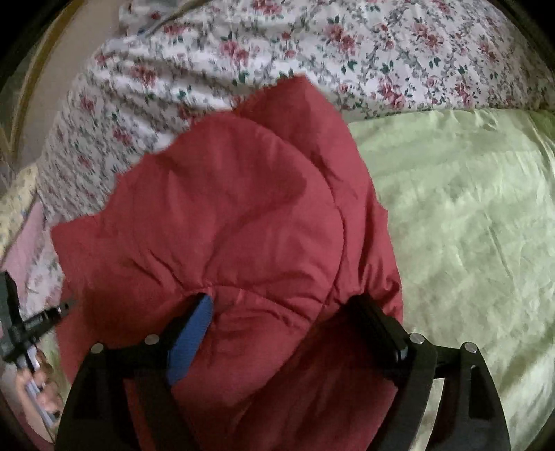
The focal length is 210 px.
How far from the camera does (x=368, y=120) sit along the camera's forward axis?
0.819 feet

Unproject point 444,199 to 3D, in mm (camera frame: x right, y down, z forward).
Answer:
(155, -36, 158)

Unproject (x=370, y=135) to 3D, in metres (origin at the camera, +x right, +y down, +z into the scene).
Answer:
(0.117, -0.133, 0.239)

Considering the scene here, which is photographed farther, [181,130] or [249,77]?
[181,130]

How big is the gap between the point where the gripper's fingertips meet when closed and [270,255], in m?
0.039

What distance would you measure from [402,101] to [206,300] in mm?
327

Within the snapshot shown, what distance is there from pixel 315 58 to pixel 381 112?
0.389 ft

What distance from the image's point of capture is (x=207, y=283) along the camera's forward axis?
0.112 meters

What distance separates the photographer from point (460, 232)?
0.136 meters

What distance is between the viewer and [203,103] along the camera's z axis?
0.804 feet

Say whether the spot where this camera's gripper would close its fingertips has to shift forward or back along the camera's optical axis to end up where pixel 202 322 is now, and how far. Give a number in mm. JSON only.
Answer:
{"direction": "back", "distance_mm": 36}

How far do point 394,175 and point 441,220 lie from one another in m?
0.071

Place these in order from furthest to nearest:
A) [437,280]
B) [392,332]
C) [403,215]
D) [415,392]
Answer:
[403,215] > [437,280] > [392,332] > [415,392]

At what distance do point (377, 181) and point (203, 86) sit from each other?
0.257 m

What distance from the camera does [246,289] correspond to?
4.24 inches

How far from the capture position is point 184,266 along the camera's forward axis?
11.5 cm

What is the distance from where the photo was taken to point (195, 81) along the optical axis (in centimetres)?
21.9

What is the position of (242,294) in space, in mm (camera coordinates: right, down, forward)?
(-20, 29, 106)

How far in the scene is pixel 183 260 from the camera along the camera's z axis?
0.115 m

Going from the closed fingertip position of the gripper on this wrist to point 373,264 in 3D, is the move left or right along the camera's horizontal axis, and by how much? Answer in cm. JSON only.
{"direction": "right", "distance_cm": 5.2}

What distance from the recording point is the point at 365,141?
9.43 inches

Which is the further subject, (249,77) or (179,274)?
(249,77)

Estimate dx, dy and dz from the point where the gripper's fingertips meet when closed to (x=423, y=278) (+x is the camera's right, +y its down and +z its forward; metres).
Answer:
(0.107, -0.005, 0.006)

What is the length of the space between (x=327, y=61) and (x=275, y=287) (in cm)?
28.7

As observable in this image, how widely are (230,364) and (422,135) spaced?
306 mm

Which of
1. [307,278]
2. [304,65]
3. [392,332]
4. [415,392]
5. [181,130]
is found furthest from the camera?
[181,130]

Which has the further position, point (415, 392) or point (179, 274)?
point (179, 274)
